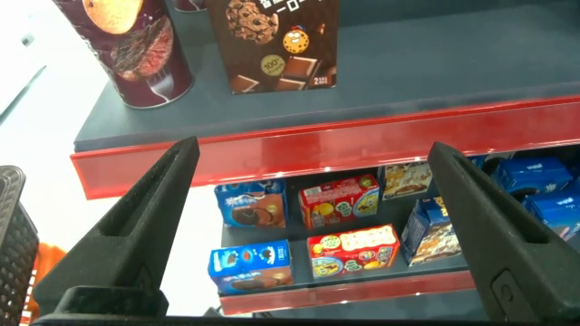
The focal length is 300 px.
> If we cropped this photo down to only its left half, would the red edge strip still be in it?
no
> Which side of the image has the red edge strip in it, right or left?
right
